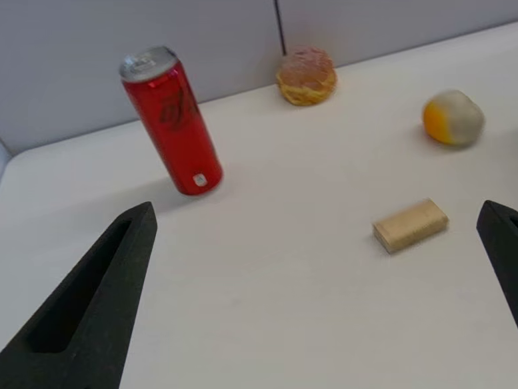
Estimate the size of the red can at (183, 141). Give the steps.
Real size ≈ 15.0 cm
Edges: (142, 52), (207, 191)
Size in pixels = √((207 - 142)² + (191 - 52)²) = 153 px
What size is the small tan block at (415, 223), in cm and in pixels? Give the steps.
Real size ≈ 6.5 cm
Edges: (378, 240), (443, 211)
Size in pixels = √((443 - 378)² + (240 - 211)²) = 71 px
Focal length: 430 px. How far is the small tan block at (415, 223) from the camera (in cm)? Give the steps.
Distance = focal length × real size / size in pixels = 430 × 6.5 / 71 = 39.4 cm
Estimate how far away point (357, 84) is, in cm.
58.1
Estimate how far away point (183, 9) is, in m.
0.53
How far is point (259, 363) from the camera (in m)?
0.34
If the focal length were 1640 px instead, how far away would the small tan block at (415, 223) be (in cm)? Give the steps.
Distance = focal length × real size / size in pixels = 1640 × 6.5 / 71 = 150.1 cm
